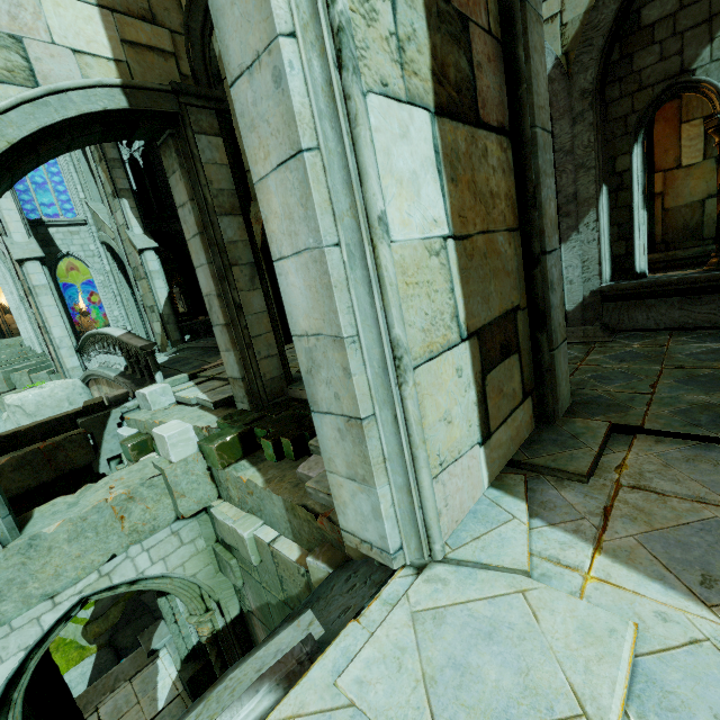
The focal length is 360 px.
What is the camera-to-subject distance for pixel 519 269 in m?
2.99

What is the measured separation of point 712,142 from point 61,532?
12.2 metres

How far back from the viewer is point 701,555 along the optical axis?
1.90m

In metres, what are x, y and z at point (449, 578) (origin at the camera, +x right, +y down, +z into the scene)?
(0.49, 1.21, 1.99)

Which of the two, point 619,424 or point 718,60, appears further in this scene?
point 718,60

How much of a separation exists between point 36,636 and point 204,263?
16.2 feet

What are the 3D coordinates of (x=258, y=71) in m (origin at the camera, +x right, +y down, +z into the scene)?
(-0.46, -1.30, 1.62)

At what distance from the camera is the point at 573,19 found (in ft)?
16.2

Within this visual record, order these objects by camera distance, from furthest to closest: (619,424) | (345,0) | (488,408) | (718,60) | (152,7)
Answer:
(152,7), (718,60), (619,424), (488,408), (345,0)

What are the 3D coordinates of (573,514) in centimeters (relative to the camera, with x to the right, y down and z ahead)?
(136, 99, 230)

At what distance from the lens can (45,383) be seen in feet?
49.1

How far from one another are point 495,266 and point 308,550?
331 cm

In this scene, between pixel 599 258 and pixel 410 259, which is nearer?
pixel 410 259

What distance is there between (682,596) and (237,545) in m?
4.33

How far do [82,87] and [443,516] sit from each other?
591 centimetres

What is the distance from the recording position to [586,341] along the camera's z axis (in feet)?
17.6

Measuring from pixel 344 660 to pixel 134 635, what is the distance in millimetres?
19836

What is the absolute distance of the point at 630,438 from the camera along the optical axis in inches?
119

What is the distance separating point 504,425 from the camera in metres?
2.83

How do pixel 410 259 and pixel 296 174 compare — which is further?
pixel 410 259

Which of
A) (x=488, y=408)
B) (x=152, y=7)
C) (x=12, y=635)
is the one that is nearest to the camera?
(x=488, y=408)

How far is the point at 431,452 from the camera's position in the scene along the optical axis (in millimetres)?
2090

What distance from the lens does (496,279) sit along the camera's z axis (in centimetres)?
269
